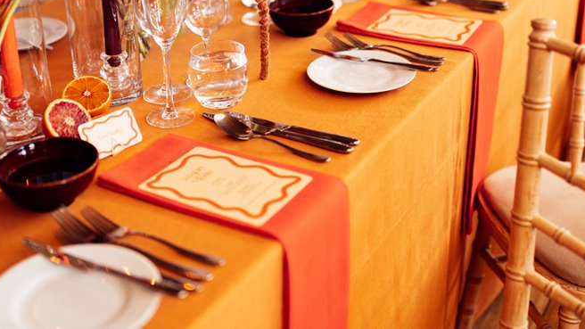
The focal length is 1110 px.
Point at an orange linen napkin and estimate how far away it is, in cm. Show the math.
Location: (448, 38)
Edges: (414, 10), (469, 231)
Apparent size = √((469 − 414)² + (231 − 10)²) = 228 px
True size ≈ 35.8 cm
Distance = focal length × true size ÷ apparent size = 1110 × 35.8 ÷ 228 = 174.3 cm
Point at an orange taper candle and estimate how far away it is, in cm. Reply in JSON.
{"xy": [1, 0], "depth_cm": 141.1}
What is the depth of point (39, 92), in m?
1.531
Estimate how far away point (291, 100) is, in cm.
151.8
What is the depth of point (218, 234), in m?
1.226
